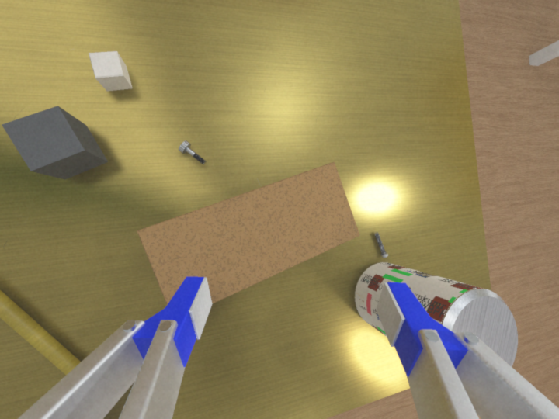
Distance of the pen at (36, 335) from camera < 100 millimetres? nope
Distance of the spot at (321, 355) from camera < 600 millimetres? yep
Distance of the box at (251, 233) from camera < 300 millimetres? yep
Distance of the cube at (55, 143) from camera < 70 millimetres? nope
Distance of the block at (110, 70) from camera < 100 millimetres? nope
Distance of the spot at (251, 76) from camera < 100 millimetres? nope
